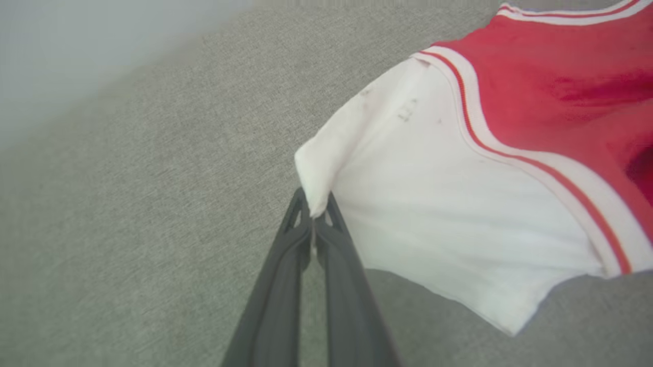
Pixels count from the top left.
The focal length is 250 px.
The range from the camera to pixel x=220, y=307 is one hundred thirty-one millimetres.
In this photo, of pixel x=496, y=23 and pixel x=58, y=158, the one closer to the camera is pixel x=496, y=23.
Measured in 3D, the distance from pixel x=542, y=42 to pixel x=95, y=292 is three hundred nineteen millimetres.
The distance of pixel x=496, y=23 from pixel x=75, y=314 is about three hundred thirty millimetres.
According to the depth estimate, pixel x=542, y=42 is one hundred fifty-three millimetres from the camera.
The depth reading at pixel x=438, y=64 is one hundred thirty-seven millimetres.
